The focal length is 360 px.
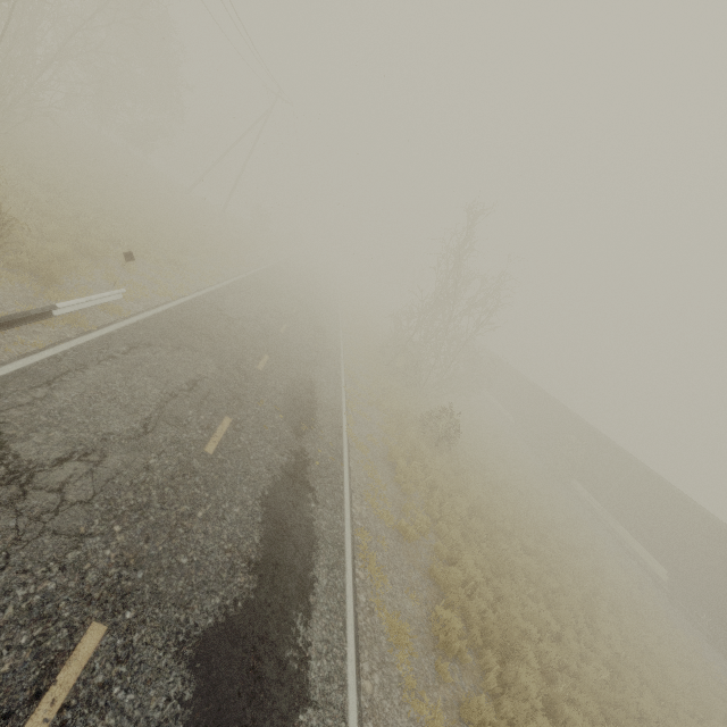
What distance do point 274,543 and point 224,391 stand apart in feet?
15.0

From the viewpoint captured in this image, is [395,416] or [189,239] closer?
[395,416]

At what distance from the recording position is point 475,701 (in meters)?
6.33

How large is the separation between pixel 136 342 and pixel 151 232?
1097 centimetres

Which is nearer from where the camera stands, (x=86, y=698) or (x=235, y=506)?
(x=86, y=698)

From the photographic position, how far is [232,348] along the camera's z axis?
1240 centimetres

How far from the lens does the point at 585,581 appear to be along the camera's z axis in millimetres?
15156

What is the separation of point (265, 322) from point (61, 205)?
8509 millimetres

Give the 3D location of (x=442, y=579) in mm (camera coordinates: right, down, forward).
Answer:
(1960, 5372, 9023)

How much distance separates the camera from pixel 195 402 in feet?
28.4

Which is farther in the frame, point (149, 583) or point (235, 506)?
point (235, 506)

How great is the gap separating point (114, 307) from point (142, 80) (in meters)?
30.5

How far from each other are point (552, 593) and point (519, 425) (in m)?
24.8

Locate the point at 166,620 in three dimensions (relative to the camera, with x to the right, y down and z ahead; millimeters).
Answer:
(-2489, 3249, 4590)

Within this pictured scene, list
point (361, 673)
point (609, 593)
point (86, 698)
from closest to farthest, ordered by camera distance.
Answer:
point (86, 698), point (361, 673), point (609, 593)

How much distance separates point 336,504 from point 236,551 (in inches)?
129

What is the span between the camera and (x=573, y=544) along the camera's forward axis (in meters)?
18.1

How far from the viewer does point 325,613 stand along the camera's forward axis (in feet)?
20.3

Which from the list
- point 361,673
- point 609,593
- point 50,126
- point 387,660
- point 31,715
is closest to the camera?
point 31,715

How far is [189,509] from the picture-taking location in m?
6.12

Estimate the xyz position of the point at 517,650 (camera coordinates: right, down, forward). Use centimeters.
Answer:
(380, 708, 898)

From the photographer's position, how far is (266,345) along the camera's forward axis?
14500 millimetres
